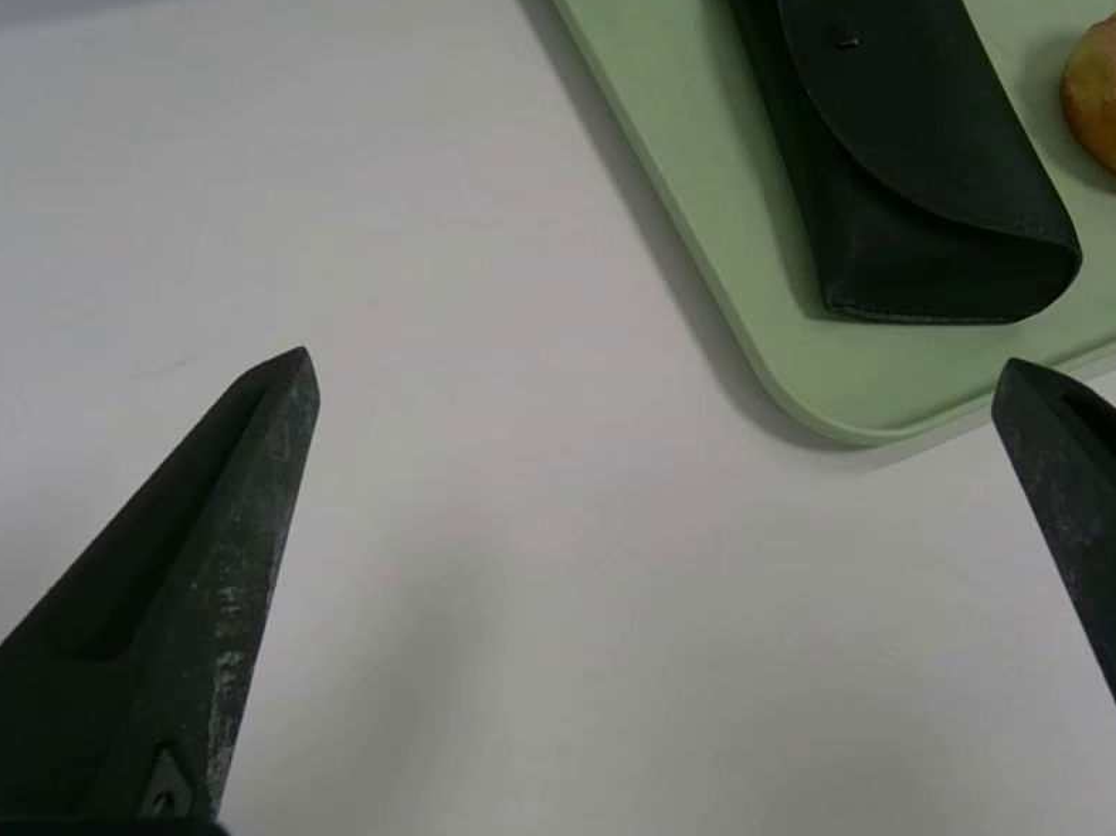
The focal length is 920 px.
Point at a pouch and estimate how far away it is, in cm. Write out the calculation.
Position in the image: (896, 122)
Edges: (777, 147), (995, 76)
Size in pixels = sqrt((995 - 777)^2 + (147 - 76)^2) = 229 px
Physical size: about 6.7 cm
Depth = focal length * physical size / size in pixels = 920 * 6.7 / 229 = 26.9 cm
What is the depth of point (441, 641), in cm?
22.2
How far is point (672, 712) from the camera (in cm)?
22.4
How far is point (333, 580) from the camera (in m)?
0.224
